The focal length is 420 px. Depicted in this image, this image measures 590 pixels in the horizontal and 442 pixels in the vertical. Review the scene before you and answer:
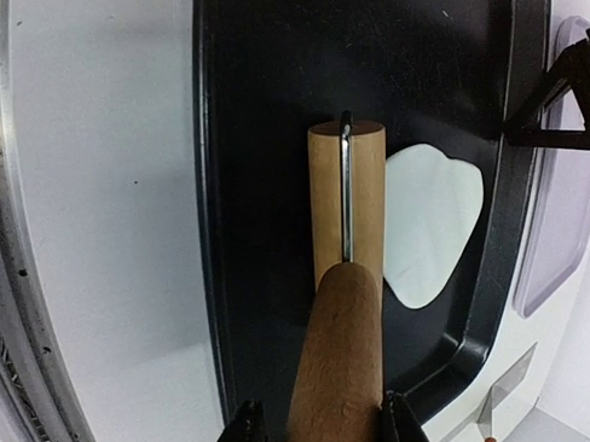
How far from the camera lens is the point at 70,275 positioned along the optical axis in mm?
128

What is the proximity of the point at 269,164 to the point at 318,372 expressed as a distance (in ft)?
0.29

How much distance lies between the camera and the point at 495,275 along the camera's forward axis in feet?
0.95

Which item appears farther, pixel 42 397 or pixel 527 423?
pixel 527 423

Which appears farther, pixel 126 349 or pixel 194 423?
pixel 194 423

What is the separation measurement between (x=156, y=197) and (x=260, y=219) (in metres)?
0.04

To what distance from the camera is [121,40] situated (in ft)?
0.37

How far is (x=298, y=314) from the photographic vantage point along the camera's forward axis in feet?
0.64

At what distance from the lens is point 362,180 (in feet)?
0.49

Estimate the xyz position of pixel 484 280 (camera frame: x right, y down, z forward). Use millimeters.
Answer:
(146, 47, 297)

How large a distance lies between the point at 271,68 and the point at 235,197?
0.05 m

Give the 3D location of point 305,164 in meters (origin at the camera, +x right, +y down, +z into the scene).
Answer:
(0.004, -0.023, 0.170)

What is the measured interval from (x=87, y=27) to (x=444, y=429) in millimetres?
455

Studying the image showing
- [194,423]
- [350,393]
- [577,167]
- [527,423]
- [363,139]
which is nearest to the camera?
[350,393]

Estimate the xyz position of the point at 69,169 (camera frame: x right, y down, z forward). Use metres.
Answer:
(-0.071, -0.016, 0.118)

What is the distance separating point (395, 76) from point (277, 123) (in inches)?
2.70

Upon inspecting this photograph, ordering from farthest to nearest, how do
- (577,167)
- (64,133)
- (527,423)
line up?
(527,423), (577,167), (64,133)

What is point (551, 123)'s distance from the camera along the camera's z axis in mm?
298

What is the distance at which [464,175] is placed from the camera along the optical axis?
0.780 feet

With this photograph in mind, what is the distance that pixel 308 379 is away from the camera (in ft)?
0.31

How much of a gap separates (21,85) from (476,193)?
0.25 meters

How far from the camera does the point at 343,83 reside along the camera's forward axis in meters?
0.17

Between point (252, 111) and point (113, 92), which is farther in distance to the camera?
point (252, 111)
